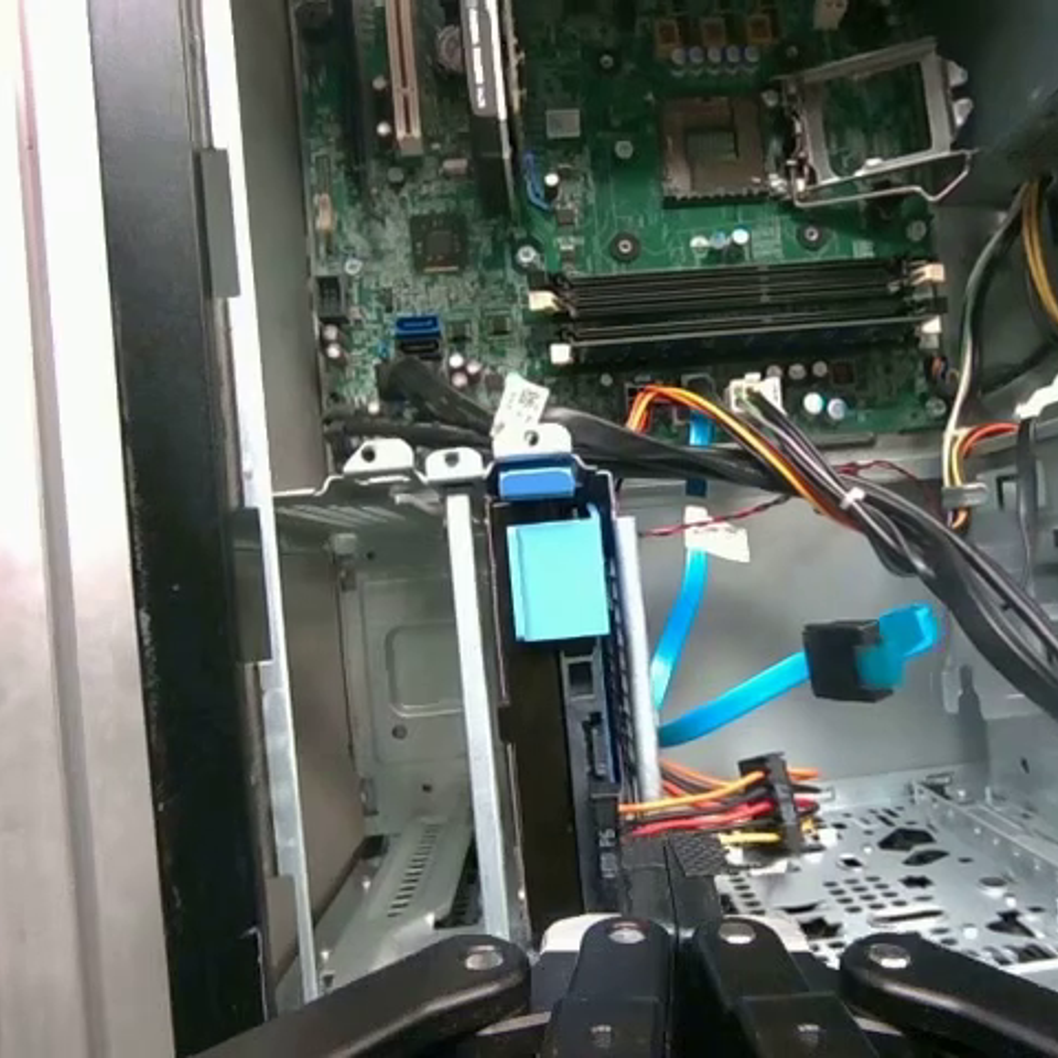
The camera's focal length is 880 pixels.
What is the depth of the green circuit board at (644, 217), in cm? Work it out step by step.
True size ≈ 24.3 cm
Edges: (311, 217), (931, 217)
Size in pixels = 931 − 311 = 620 px
Distance from the camera = focal length × true size / size in pixels = 880 × 24.3 / 620 = 34.5 cm
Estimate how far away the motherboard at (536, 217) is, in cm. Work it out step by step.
True size ≈ 24.5 cm
Edges: (309, 217), (931, 217)
Size in pixels = 931 − 309 = 622 px
Distance from the camera = focal length × true size / size in pixels = 880 × 24.5 / 622 = 34.7 cm
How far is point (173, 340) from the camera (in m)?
0.174
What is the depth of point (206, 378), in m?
0.175
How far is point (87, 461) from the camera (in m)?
0.343
